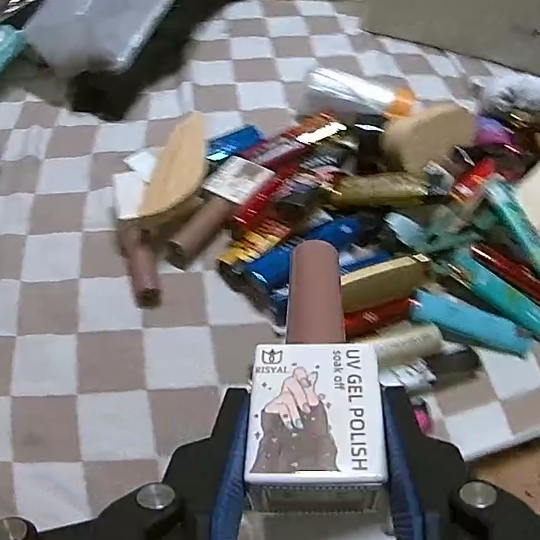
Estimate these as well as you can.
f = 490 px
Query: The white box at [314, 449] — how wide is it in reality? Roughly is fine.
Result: It's about 3 cm across.
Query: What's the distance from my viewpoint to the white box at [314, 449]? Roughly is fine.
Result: Maybe 10 cm.
